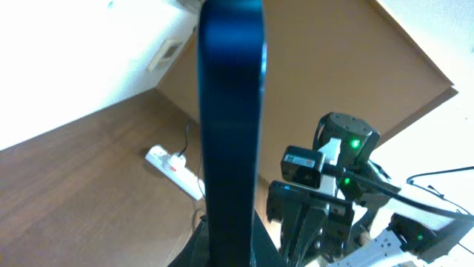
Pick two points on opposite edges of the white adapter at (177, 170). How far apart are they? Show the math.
Actual size ≈ 6.6 cm
Endpoints: (171, 179), (185, 161)
Size in pixels = √((185 − 171)² + (179 − 161)²) = 23 px
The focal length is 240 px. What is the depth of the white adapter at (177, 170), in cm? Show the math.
Distance = focal length × actual size ÷ size in pixels = 240 × 6.6 ÷ 23 = 68.9 cm
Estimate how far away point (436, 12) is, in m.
2.118
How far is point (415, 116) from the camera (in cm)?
88.5
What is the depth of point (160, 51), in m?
0.772
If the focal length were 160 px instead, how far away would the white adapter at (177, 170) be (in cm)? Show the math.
Distance = focal length × actual size ÷ size in pixels = 160 × 6.6 ÷ 23 = 45.9 cm
